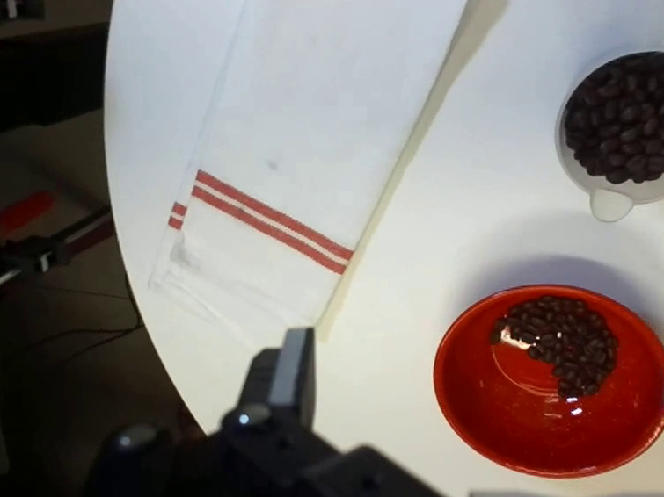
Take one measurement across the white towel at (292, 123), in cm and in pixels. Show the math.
True span: about 14.5 cm
Endpoints: (216, 88), (392, 169)
Span in pixels = sqrt((392 - 216)^2 + (169 - 88)^2) = 194 px
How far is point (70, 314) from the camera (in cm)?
187.1
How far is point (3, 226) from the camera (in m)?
0.62
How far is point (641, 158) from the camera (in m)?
0.37
